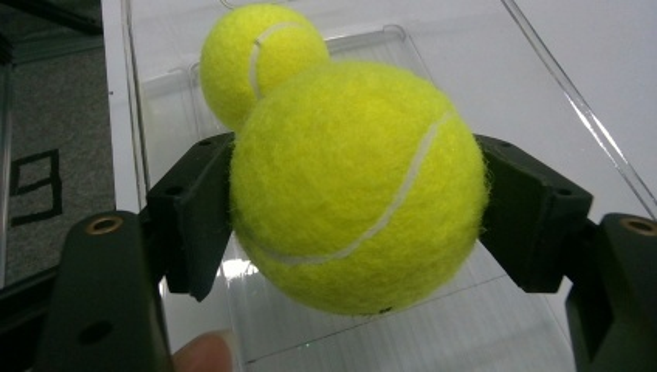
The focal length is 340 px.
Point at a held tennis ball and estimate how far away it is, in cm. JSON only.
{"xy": [360, 186], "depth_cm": 7.5}
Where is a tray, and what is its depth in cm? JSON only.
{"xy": [433, 341], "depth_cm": 15.7}
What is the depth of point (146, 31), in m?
0.23
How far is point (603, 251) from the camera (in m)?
0.07
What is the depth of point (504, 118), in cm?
20.9
